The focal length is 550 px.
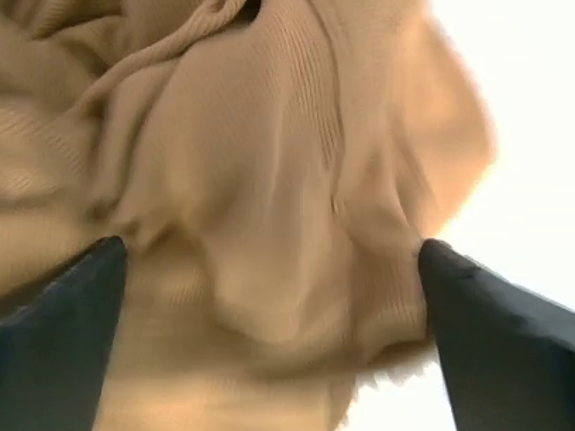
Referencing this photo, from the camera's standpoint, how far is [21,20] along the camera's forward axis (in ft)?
0.542

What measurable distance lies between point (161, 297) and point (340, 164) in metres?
0.069

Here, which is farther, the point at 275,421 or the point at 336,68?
the point at 275,421

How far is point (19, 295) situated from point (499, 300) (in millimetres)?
87

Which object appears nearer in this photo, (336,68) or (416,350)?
(336,68)

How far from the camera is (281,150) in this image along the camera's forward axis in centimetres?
15.7

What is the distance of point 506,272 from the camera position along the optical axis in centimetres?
24.3

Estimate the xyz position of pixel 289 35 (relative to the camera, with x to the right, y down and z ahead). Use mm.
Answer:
(1, -50, 151)

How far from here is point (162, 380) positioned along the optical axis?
17.6 centimetres

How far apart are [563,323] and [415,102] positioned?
0.119m

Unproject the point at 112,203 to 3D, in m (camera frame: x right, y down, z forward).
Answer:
(-0.052, -0.004, 0.163)

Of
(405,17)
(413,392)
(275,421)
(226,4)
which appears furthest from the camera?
(413,392)

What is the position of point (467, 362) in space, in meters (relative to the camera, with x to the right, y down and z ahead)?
(0.037, 0.030, 0.116)

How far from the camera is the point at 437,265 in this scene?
0.441ft

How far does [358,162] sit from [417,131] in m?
0.037

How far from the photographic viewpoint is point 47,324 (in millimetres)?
98

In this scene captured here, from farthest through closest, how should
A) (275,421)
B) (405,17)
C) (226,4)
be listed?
(275,421) > (405,17) > (226,4)

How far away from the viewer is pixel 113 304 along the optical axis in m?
0.137

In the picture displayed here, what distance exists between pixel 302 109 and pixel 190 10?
0.045 meters

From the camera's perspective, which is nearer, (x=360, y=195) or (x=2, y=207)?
(x=2, y=207)

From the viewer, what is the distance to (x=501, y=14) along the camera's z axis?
20.4 cm

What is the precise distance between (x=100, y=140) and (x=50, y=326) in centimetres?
7.5

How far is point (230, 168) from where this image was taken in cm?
15.6
